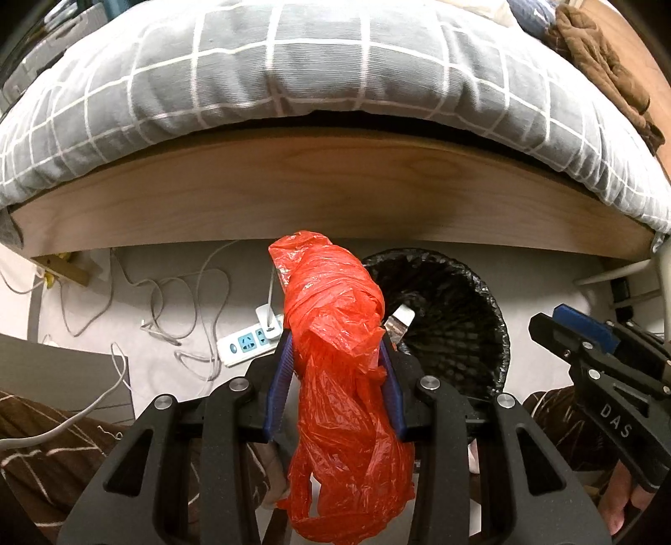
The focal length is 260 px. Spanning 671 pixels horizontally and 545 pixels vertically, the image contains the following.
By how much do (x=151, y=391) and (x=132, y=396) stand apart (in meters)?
0.072

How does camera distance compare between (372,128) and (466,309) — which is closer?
(372,128)

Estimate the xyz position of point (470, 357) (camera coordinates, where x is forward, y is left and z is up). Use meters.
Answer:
(0.347, -0.214, -0.128)

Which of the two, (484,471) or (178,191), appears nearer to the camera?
(484,471)

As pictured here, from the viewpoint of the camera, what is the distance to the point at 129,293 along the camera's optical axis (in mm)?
524

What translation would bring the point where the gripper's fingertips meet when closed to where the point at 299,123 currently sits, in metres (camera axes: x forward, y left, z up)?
(0.031, 0.024, 0.145)

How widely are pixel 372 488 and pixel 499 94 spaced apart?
0.699 ft

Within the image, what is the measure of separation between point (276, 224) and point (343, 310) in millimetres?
203

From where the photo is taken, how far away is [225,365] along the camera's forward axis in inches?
18.93

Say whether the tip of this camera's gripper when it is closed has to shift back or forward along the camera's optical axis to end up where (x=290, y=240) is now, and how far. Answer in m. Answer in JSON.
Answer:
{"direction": "forward", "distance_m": 0.041}

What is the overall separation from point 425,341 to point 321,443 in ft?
1.400

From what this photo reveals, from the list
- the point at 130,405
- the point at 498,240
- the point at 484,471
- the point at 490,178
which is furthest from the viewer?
the point at 130,405

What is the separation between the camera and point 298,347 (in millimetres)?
103

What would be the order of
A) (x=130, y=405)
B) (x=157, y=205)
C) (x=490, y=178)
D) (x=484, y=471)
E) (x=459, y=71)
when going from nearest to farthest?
(x=484, y=471) → (x=459, y=71) → (x=490, y=178) → (x=157, y=205) → (x=130, y=405)

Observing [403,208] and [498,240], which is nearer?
[403,208]

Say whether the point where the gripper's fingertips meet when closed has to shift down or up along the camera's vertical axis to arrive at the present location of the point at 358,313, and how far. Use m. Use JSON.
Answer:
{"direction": "up", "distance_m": 0.019}

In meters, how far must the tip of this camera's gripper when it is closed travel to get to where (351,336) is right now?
0.035

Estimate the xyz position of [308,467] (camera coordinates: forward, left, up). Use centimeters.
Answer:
(8.1, 1.0, -7.5)

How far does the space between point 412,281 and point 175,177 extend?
12.88 inches

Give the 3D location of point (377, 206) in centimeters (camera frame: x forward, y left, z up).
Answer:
(25.7, -4.6, 7.1)

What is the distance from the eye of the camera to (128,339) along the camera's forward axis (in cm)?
49.2

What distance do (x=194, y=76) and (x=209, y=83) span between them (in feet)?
0.039

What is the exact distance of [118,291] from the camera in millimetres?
524

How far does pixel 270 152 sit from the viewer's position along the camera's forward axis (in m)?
0.177

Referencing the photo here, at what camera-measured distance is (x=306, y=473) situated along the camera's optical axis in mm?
79

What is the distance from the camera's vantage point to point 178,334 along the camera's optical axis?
1.670 ft

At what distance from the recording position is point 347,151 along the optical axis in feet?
0.596
